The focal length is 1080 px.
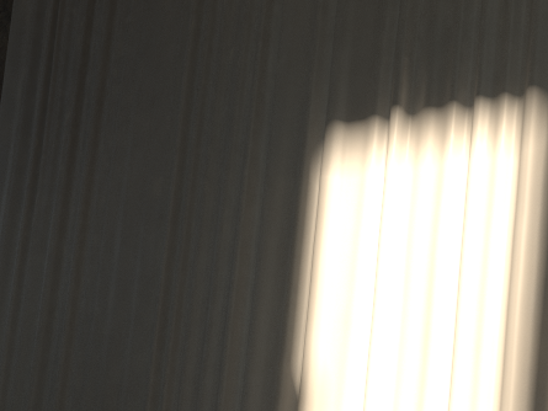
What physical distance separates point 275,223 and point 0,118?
395cm

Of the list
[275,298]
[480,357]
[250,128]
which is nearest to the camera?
[480,357]

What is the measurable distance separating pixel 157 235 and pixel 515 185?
3251mm

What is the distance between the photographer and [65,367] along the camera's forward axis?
990 cm

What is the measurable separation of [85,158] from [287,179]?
237 cm

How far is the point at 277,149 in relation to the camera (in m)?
9.15

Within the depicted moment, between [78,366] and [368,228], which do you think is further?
[78,366]

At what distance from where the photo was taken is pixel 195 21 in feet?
33.2

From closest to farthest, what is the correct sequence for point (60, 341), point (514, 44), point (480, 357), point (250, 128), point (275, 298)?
point (480, 357)
point (514, 44)
point (275, 298)
point (250, 128)
point (60, 341)

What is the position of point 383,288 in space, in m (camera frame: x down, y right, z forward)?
(0.62, 0.81, 8.17)

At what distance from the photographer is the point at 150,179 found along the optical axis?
994cm

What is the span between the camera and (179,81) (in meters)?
10.1

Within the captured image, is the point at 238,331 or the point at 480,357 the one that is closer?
the point at 480,357

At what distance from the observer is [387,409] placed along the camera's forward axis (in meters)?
7.97

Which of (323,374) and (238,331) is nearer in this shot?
(323,374)

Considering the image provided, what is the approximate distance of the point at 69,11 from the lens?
11239 mm

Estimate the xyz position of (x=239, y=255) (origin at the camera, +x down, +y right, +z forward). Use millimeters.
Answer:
(406, -281, 9065)

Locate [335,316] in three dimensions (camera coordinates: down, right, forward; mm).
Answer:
(850, 476, 8421)

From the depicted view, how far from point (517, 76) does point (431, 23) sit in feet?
2.80

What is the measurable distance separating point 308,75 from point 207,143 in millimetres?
1066

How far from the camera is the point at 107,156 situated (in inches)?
409

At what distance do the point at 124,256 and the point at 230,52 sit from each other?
6.54ft

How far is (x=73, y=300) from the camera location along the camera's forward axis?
33.0 feet
